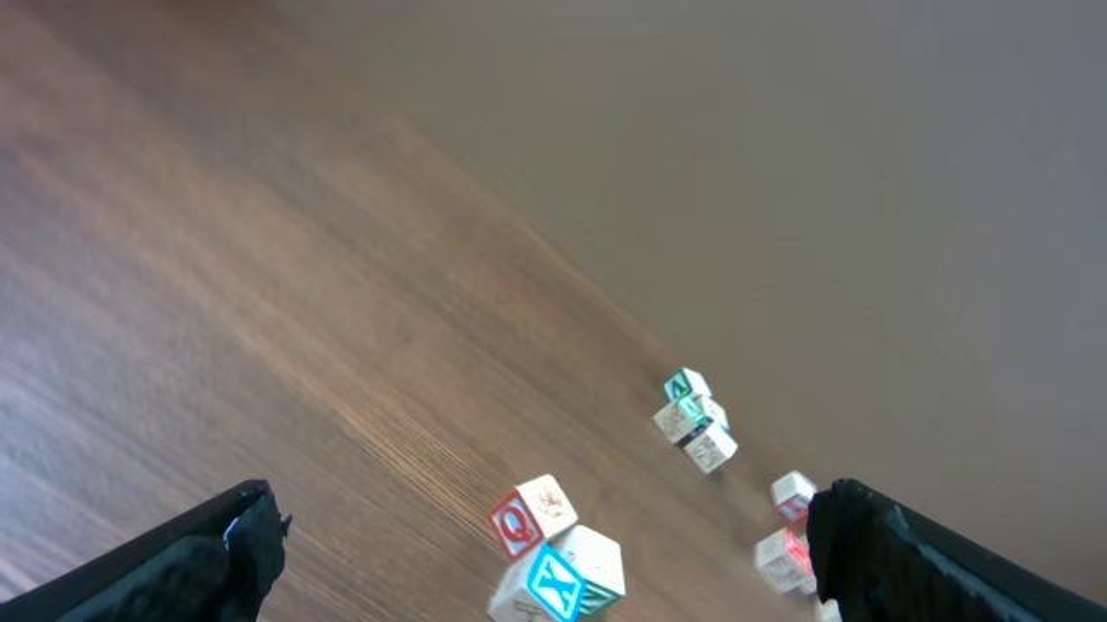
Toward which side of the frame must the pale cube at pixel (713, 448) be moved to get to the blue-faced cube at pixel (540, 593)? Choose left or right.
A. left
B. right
A

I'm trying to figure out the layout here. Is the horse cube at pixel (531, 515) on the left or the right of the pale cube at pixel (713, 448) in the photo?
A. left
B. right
A

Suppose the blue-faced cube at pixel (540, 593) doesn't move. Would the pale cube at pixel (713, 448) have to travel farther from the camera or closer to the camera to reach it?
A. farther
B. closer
B

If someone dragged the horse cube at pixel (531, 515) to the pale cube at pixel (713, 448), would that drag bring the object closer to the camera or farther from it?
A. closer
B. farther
B

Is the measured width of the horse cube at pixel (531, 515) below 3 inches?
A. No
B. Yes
B

